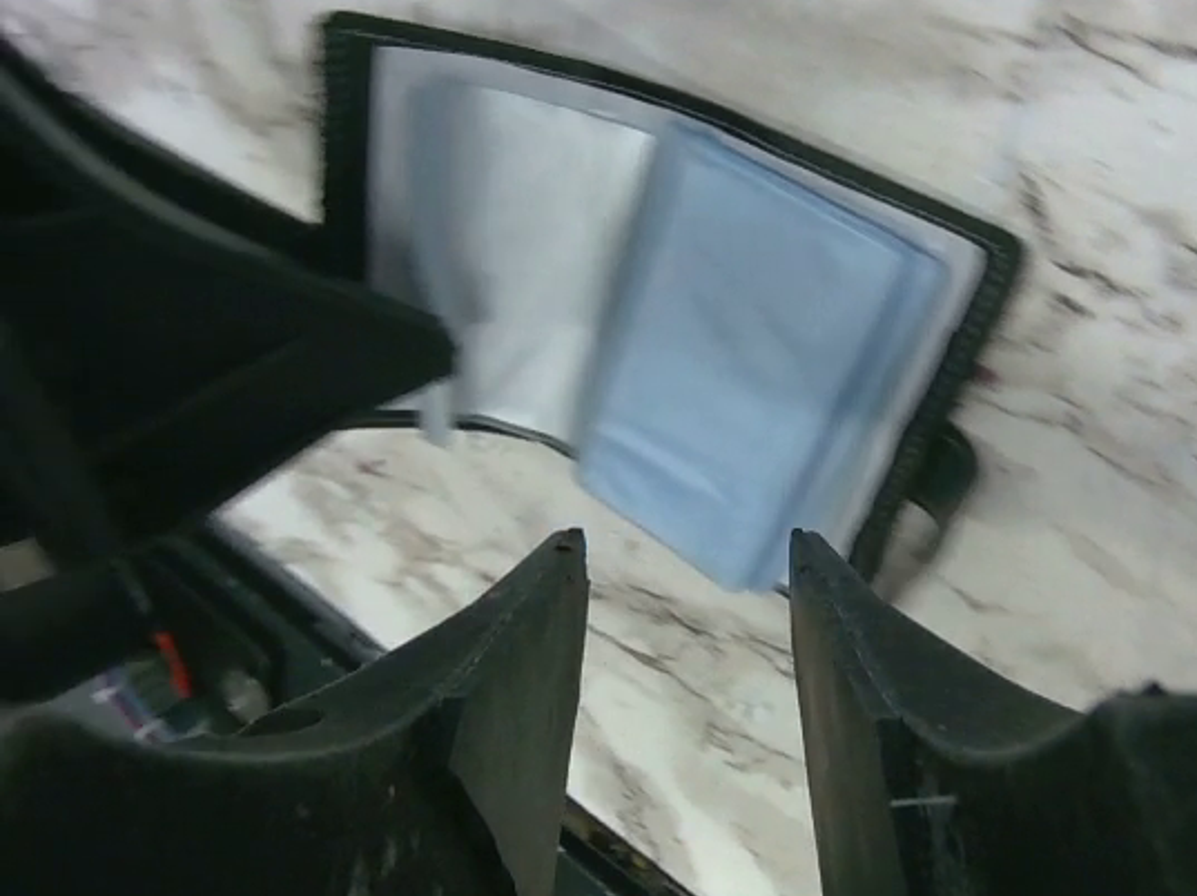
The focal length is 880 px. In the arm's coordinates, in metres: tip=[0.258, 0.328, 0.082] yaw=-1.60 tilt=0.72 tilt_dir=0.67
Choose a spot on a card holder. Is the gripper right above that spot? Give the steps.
Card holder: at (498, 174)
Spot straight below the gripper: (817, 450)
Gap right in the picture ≈ -0.085 m
Gap up in the picture ≈ 0.059 m
Picture right, in the arm's axes = (cos(yaw), sin(yaw)) = (cos(-1.60), sin(-1.60)) = (-0.029, -1.000)
Picture up, in the arm's axes = (-sin(yaw), cos(yaw)) = (1.000, -0.029)
Move = gap right * picture right + gap up * picture up = -0.085 * (-0.029, -1.000) + 0.059 * (1.000, -0.029) = (0.061, 0.083) m
Goal = tip + move = (0.258, 0.328) + (0.061, 0.083) = (0.319, 0.411) m
Distance to move = sqrt(0.061^2 + 0.083^2) = 0.103 m
Lined up (within 0.02 m)? 0.103 >= 0.02, so no
